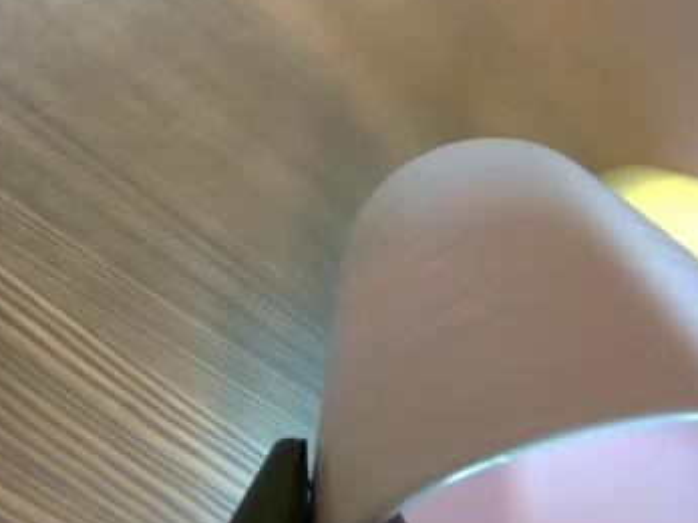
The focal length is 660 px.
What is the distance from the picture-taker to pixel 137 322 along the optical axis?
242 mm

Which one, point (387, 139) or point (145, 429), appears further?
point (145, 429)

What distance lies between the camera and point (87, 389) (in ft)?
0.826

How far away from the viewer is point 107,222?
0.729 ft

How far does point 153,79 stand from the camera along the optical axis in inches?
8.00

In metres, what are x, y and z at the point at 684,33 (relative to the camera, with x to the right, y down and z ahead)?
(0.117, -0.080, 0.228)

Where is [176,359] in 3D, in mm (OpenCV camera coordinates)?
(-67, 38, 253)

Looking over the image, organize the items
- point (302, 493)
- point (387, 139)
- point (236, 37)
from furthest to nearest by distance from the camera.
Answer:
point (387, 139)
point (236, 37)
point (302, 493)

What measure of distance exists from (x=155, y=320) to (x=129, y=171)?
0.195ft

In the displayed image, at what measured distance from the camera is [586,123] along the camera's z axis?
0.781 feet

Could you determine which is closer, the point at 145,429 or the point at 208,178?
the point at 208,178

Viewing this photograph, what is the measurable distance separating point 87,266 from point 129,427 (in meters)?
0.075

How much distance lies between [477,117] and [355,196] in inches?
2.01

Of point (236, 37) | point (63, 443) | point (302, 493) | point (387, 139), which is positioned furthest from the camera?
point (63, 443)

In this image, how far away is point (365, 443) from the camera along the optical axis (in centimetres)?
8.0

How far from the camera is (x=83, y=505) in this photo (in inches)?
10.98

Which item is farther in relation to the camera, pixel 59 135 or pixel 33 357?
pixel 33 357

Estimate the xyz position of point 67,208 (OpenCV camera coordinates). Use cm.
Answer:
(-9.6, -1.8, 21.7)

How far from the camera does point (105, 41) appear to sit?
0.641 ft

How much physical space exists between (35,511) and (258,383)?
0.113 m

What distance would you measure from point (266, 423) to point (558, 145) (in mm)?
160

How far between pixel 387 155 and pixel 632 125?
0.093 m

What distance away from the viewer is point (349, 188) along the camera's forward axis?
233 mm
